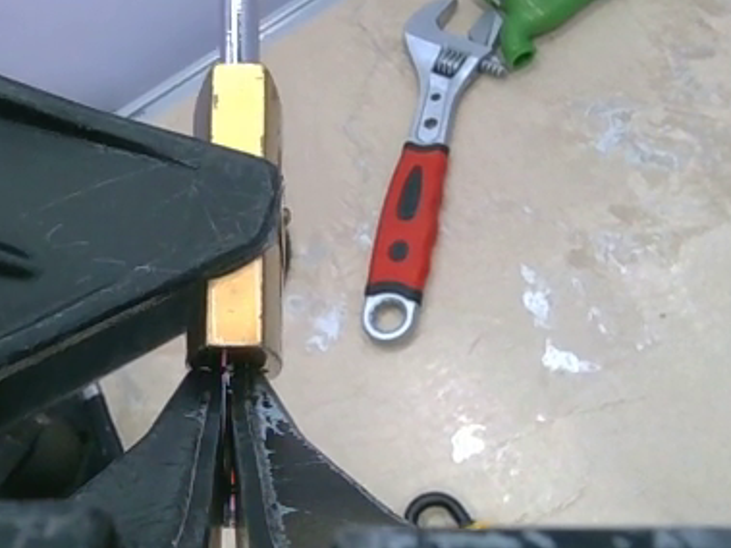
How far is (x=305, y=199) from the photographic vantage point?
562 millimetres

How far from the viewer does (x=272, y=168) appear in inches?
4.66

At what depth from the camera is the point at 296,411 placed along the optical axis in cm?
49.7

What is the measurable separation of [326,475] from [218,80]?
67 millimetres

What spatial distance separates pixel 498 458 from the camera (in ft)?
1.510

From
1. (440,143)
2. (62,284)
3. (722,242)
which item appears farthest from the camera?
(440,143)

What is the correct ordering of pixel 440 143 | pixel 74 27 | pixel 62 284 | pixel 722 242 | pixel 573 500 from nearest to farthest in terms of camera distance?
pixel 62 284
pixel 573 500
pixel 722 242
pixel 440 143
pixel 74 27

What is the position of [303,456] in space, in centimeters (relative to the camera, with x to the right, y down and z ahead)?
(-0.8, 2.2, 10.0)

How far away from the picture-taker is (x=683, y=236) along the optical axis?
49.2cm

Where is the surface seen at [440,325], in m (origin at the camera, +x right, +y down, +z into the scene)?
(0.042, 0.029, 0.501)

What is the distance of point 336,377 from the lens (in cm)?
50.0

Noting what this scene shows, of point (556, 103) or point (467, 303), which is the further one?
point (556, 103)

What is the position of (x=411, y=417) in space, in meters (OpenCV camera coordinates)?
(0.024, 0.080, 0.480)

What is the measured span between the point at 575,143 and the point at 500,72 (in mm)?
72

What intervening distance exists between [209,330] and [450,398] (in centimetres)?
37.3

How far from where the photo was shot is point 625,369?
1.531 ft

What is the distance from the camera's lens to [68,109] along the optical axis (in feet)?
0.362

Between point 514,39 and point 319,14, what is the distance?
0.159 m

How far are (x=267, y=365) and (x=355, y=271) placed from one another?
15.77 inches

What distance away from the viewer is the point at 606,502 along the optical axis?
440 millimetres

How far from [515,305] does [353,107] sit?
0.187 metres

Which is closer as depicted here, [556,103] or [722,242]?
[722,242]

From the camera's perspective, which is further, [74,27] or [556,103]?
[74,27]
